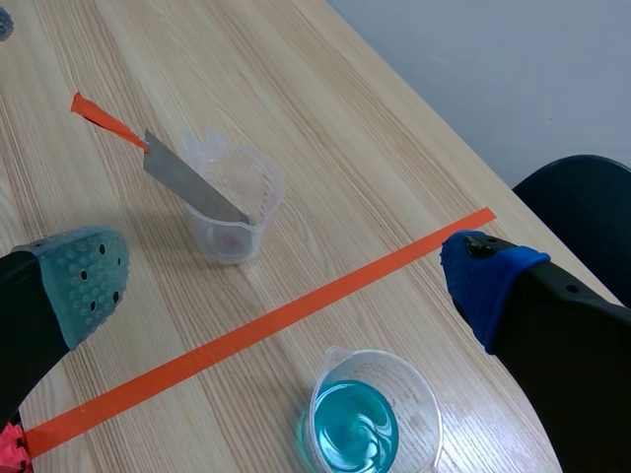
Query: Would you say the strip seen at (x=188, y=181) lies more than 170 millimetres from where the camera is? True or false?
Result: true
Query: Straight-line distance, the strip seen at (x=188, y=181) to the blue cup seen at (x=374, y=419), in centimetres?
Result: Looks like 25.8 centimetres.
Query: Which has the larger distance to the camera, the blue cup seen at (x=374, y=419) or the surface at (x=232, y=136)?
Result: It's the surface at (x=232, y=136).
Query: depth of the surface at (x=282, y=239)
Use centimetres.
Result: 42.1 centimetres from the camera.
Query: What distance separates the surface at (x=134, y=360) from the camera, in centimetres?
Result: The camera is 32.2 centimetres from the surface at (x=134, y=360).
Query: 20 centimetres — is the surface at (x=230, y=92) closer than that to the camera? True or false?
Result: false
